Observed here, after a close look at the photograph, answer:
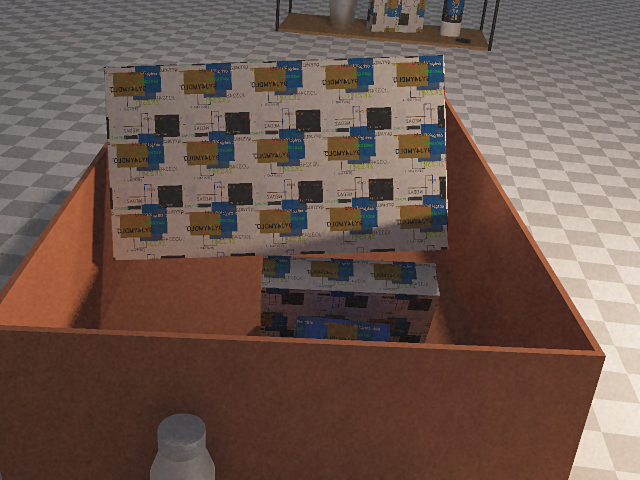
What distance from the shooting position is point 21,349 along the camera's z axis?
0.46 m

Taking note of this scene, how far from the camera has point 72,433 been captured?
0.49 meters

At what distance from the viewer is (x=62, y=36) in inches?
73.63

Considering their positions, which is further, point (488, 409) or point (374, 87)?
point (374, 87)

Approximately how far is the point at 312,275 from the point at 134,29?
1.54 meters

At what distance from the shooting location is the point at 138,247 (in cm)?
69.0

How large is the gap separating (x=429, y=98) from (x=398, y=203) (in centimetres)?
10.2

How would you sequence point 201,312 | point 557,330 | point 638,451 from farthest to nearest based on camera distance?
1. point 201,312
2. point 638,451
3. point 557,330

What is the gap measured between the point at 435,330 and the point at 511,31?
5.988 ft

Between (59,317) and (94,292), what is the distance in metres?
0.11

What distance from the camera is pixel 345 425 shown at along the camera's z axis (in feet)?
1.61

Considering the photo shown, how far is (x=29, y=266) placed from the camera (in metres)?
0.53

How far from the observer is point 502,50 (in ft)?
6.84

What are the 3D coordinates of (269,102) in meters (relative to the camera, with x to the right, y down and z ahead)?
(-0.047, -0.129, 0.680)

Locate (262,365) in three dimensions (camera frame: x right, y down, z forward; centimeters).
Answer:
(-3.7, 8.1, 46.5)

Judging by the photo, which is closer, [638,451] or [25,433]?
[25,433]

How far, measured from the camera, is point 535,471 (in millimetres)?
514
